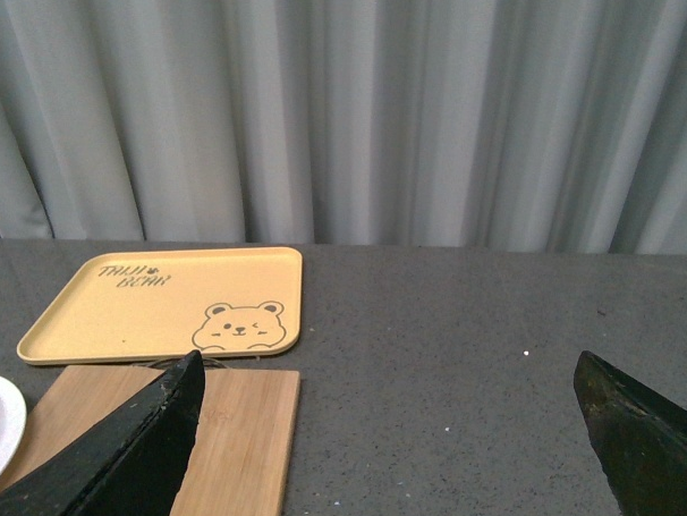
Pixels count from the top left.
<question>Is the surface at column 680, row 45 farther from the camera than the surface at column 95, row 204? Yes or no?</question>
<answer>no</answer>
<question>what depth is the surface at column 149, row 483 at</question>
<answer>The surface at column 149, row 483 appears at a camera distance of 77 millimeters.</answer>
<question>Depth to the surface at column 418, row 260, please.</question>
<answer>From where the picture was taken, the surface at column 418, row 260 is about 678 millimeters away.</answer>
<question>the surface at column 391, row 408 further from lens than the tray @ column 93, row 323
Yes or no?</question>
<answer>no</answer>
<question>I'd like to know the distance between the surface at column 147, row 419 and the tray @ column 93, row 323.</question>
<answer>The segment joining the surface at column 147, row 419 and the tray @ column 93, row 323 has a length of 541 millimeters.</answer>
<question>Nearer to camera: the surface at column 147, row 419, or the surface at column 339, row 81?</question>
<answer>Of the surface at column 147, row 419 and the surface at column 339, row 81, nearest the camera position is the surface at column 147, row 419.</answer>
